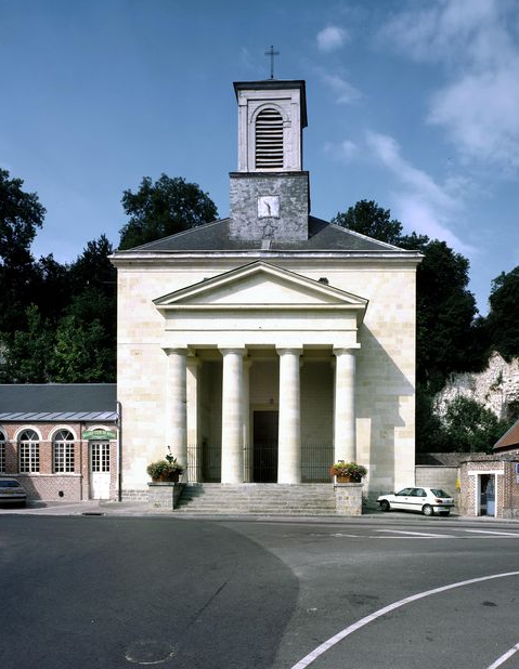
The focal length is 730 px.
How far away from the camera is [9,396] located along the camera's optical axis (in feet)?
131

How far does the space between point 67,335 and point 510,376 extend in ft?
122

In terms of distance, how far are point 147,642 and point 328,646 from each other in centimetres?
205

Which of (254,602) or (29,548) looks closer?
(254,602)

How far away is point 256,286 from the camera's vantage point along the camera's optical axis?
1261 inches

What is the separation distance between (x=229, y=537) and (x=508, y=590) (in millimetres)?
8065

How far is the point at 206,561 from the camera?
14006 millimetres

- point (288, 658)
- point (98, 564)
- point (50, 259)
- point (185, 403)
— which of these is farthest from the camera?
point (50, 259)

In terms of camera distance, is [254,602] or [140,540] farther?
[140,540]

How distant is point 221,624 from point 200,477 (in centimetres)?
2660

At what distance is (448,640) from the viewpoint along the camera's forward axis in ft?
27.5

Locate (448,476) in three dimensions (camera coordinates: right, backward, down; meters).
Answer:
(8.69, -33.45, 6.57)

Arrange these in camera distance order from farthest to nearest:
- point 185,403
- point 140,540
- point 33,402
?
point 33,402, point 185,403, point 140,540

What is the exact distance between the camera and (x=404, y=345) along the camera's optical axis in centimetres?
3505

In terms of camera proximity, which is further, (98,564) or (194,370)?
(194,370)

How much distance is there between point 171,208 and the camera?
69.6 m

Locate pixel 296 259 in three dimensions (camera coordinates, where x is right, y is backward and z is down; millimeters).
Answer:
(1802, -35514, -3682)

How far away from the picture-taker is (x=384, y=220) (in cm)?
6978

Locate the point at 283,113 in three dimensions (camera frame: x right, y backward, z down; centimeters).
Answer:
(130, -3969, -1211)

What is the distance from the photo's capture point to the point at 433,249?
65696 millimetres

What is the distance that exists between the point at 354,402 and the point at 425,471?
552 cm

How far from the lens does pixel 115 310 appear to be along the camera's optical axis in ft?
196

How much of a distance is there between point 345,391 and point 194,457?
8.09 metres
